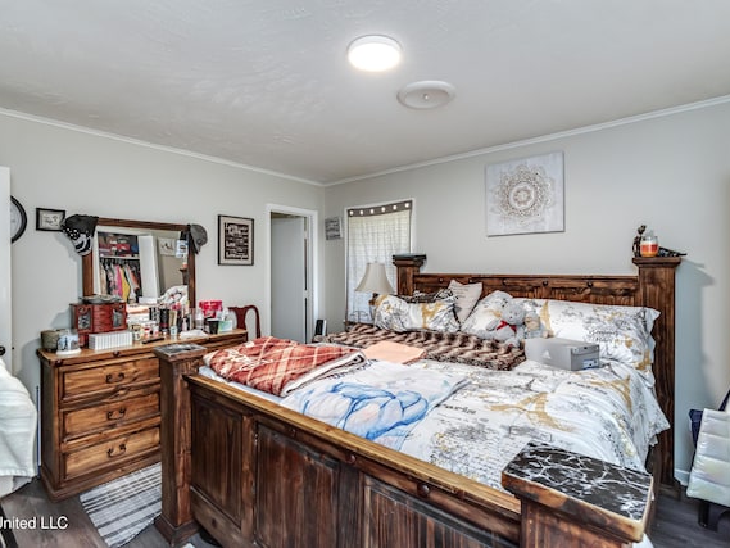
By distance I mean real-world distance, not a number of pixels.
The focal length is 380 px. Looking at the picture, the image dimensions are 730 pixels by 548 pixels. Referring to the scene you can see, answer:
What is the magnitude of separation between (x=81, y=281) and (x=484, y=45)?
308 centimetres

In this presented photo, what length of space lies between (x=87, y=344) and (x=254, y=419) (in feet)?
6.28

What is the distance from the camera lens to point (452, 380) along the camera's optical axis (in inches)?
63.9

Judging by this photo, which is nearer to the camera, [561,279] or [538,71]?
[538,71]

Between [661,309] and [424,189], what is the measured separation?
218cm

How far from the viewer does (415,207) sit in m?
3.91

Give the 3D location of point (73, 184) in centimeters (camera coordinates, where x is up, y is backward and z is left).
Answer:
(66, -283, 214)

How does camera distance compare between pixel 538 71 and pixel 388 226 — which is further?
pixel 388 226

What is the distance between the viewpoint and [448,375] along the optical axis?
1.82m

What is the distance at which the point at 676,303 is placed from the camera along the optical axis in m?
2.54

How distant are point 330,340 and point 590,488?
88.5 inches

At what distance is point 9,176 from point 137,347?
1.32 metres

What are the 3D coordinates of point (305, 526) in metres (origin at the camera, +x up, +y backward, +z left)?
(-0.87, -1.32, 0.20)

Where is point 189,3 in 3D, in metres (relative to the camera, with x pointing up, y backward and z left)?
(1.07, -1.52, 0.69)

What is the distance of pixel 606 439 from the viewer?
4.31 feet

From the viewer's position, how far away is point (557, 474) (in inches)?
29.9

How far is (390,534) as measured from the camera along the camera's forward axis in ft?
3.56

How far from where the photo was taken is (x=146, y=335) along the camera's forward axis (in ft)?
9.83

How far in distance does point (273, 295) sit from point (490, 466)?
4311mm

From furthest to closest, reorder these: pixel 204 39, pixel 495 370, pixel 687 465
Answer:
pixel 687 465 → pixel 495 370 → pixel 204 39

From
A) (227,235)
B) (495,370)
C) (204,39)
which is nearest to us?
(204,39)

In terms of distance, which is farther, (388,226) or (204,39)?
(388,226)

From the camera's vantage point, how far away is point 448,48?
5.97 ft
